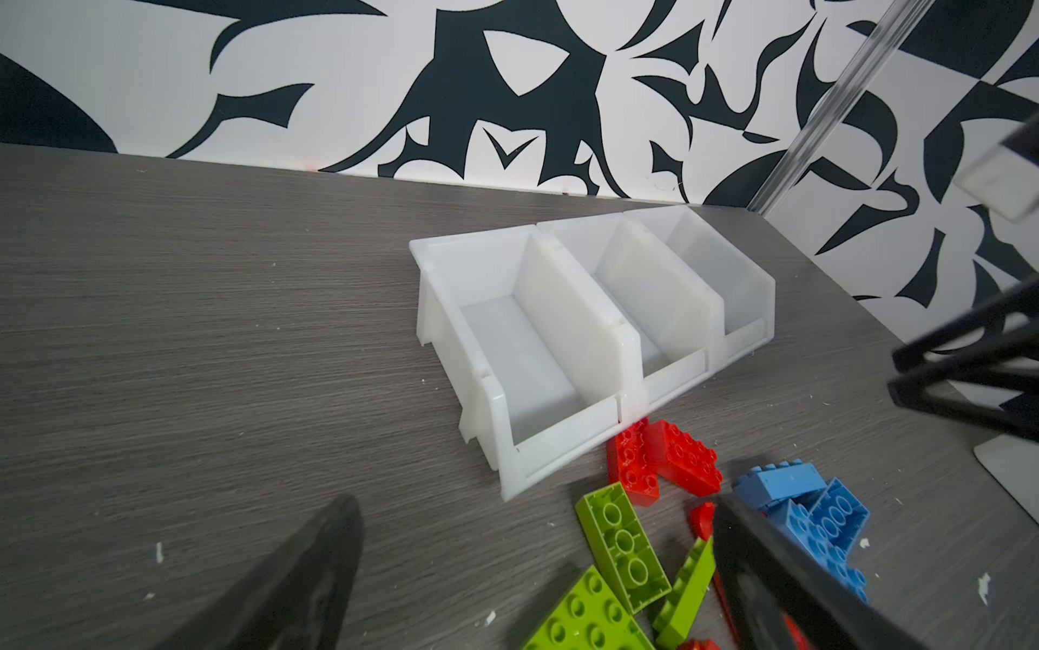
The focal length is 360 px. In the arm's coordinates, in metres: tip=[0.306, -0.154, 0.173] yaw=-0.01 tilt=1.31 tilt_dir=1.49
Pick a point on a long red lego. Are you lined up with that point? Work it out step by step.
Long red lego: at (625, 448)
Going straight down, the gripper lands at: (450, 638)
Offset right in the picture ≈ 0.119 m
Offset up in the picture ≈ 0.108 m
Picture right, in the arm's axes = (cos(yaw), sin(yaw)) = (cos(-0.01), sin(-0.01)) = (1.000, -0.010)
Picture up, in the arm's axes = (-sin(yaw), cos(yaw)) = (0.010, 1.000)
Move = offset right × picture right + offset up × picture up = 0.119 × (1.000, -0.010) + 0.108 × (0.010, 1.000) = (0.120, 0.107) m
New position = tip + move = (0.306, -0.154) + (0.120, 0.107) = (0.426, -0.047) m
Length of the move = √(0.120² + 0.107²) = 0.161 m
Lined up (within 0.02 m)? 0.161 ≥ 0.02, so no
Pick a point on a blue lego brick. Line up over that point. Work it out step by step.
Blue lego brick: at (774, 483)
Going straight down, the gripper lands at: (450, 638)
Offset right in the picture ≈ 0.237 m
Offset up in the picture ≈ 0.090 m
Picture right, in the arm's axes = (cos(yaw), sin(yaw)) = (cos(-0.01), sin(-0.01)) = (1.000, -0.010)
Picture up, in the arm's axes = (-sin(yaw), cos(yaw)) = (0.010, 1.000)
Move = offset right × picture right + offset up × picture up = 0.237 × (1.000, -0.010) + 0.090 × (0.010, 1.000) = (0.238, 0.088) m
New position = tip + move = (0.306, -0.154) + (0.238, 0.088) = (0.544, -0.066) m
Length of the move = √(0.238² + 0.088²) = 0.254 m
Lined up before moving (within 0.02 m)? 0.254 ≥ 0.02, so no
